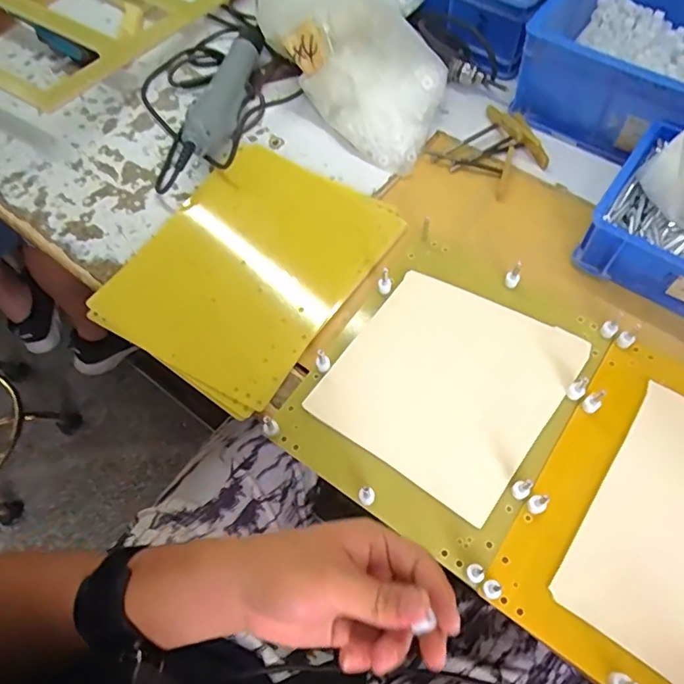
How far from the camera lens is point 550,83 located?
51.8 centimetres

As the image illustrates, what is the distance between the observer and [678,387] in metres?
0.420

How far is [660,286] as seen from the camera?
43.6 cm

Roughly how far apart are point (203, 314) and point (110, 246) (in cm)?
13.6

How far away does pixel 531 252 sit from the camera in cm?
49.1

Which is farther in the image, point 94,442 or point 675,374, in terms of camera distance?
point 94,442

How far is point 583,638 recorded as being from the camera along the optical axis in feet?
1.120

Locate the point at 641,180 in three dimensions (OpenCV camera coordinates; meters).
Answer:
(0.263, -0.142, 0.455)

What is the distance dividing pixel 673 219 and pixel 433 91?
260 mm

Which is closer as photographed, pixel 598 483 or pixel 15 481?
pixel 598 483

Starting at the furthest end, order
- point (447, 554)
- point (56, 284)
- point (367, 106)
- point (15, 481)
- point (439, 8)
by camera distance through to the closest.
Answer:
point (15, 481)
point (56, 284)
point (439, 8)
point (367, 106)
point (447, 554)

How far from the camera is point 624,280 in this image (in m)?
0.449

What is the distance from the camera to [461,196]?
1.714 ft

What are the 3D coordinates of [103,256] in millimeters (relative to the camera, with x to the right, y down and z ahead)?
(-232, -83, 505)

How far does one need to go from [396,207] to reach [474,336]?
15.8 centimetres

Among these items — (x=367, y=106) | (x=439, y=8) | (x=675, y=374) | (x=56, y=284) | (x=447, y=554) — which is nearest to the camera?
(x=447, y=554)

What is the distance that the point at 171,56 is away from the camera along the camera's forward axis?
2.088ft

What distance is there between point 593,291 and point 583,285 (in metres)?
0.010

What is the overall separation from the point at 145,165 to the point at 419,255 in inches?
12.62

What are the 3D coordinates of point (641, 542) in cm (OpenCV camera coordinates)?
(21.1, 14.1, 36.5)

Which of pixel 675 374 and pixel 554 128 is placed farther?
pixel 554 128

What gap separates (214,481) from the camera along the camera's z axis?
533 mm

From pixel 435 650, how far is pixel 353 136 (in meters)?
0.468
